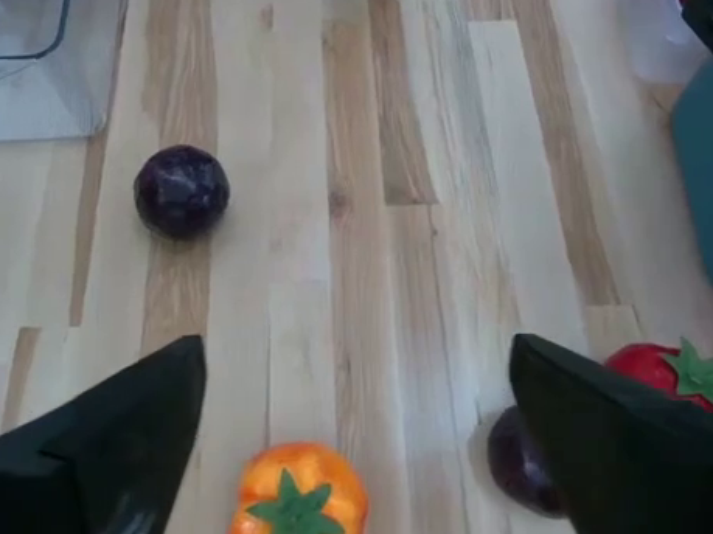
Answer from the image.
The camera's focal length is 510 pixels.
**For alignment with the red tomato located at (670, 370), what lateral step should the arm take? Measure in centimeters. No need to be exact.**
19 cm to the right

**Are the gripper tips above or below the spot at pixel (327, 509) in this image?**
above

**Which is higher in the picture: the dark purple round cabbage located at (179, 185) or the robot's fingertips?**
the dark purple round cabbage located at (179, 185)

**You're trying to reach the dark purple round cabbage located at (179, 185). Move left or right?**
left

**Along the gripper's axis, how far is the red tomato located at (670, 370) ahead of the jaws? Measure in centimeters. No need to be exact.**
roughly 15 cm

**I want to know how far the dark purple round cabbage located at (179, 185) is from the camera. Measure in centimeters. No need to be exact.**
roughly 33 cm

